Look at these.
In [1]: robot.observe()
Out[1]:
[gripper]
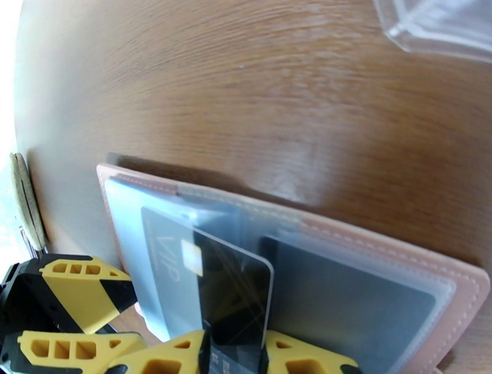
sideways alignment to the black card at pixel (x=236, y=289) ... left 0.3 cm
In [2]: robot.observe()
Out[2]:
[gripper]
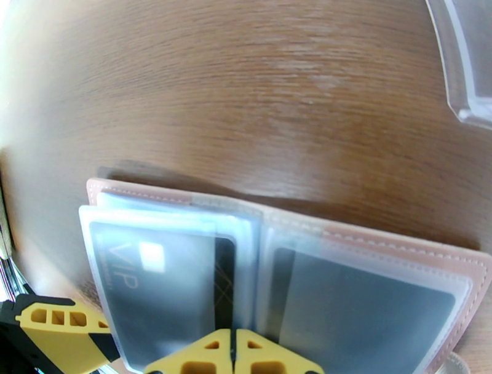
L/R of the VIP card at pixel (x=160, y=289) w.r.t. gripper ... left
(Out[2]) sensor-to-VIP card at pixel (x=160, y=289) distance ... 7.9 cm
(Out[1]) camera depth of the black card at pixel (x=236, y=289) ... 7.5 cm
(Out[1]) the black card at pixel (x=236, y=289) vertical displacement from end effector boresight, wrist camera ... up 2.8 cm
